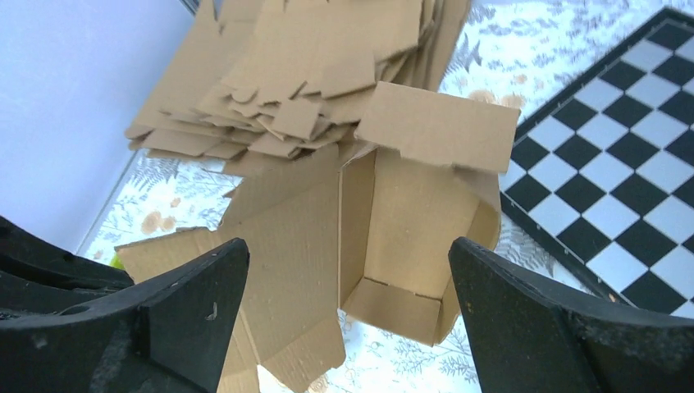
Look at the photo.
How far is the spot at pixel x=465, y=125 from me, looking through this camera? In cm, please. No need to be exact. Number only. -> 20
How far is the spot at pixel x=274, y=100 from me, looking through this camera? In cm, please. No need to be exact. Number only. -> 55
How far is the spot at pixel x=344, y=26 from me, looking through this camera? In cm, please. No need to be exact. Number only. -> 56
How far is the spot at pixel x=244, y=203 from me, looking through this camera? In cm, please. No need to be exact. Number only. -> 22
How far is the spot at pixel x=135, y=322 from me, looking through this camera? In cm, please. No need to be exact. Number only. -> 7
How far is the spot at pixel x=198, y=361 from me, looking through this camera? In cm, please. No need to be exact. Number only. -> 10
